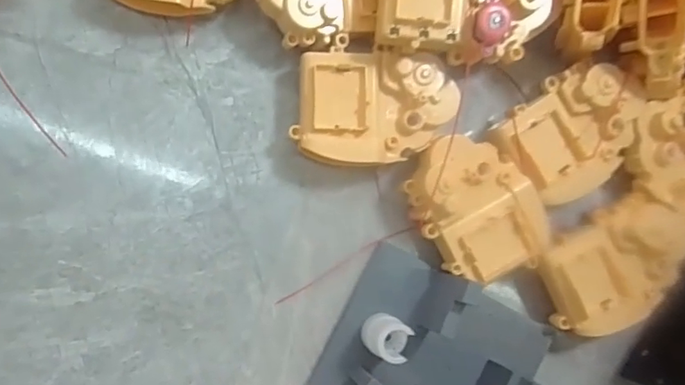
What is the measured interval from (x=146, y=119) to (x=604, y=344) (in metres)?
0.352

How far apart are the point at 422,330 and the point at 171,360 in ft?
0.541

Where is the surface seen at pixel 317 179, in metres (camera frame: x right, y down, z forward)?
(-0.018, -0.008, 0.348)

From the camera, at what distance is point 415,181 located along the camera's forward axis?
339 mm

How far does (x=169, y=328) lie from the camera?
0.313 metres

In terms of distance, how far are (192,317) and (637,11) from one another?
326 mm

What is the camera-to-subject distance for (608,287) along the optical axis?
365mm

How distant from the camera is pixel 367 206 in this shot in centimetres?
35.4

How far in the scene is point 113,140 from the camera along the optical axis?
1.009ft

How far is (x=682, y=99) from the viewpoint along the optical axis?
1.293 ft

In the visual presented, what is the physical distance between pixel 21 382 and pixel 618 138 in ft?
1.362

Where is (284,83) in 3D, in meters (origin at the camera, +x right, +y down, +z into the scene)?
(-0.040, -0.072, 0.344)

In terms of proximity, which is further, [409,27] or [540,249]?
[540,249]

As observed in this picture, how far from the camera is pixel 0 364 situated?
11.13 inches

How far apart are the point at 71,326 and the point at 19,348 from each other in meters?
0.033

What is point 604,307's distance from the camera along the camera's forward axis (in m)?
0.361

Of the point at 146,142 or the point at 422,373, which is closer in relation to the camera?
the point at 146,142

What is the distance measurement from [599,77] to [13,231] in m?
0.381

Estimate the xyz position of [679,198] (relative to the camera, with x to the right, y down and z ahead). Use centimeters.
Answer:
(21.9, 0.5, 38.0)

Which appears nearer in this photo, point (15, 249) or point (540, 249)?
point (15, 249)

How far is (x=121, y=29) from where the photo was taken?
1.033 feet
